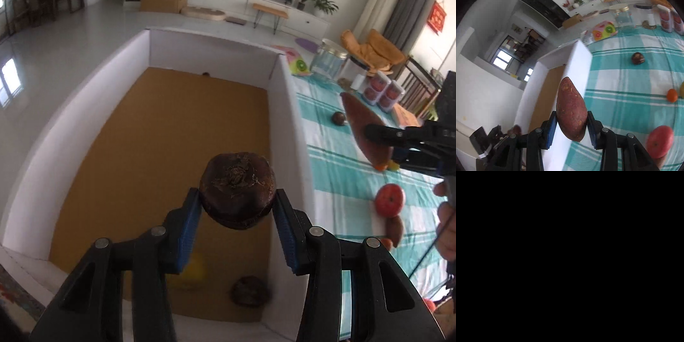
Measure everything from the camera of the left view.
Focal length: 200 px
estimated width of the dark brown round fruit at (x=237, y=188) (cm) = 4.3
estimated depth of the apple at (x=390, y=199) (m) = 0.270
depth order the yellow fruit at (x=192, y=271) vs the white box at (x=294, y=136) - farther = white box
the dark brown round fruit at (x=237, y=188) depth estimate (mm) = 107
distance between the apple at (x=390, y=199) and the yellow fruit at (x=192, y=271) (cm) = 34.6
